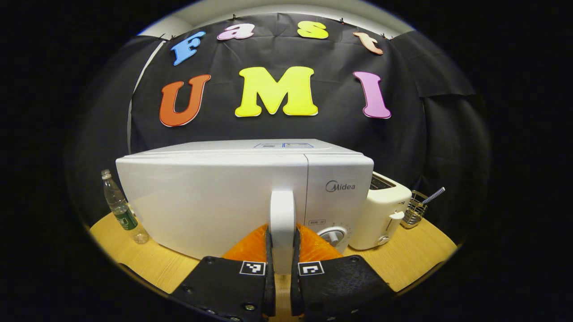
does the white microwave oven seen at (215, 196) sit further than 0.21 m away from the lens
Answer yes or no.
No
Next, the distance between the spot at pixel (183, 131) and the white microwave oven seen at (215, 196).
0.57 m
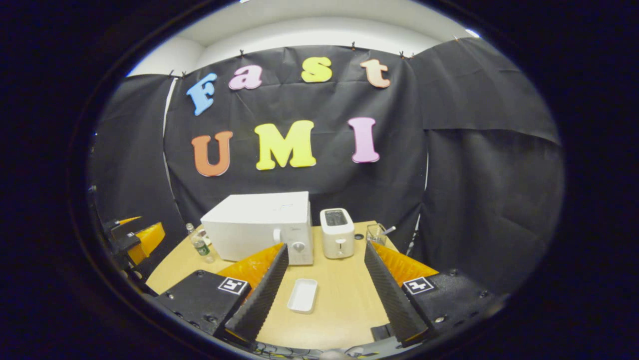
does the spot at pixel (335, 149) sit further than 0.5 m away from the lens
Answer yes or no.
Yes
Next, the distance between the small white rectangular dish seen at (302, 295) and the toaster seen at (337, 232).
0.28 m
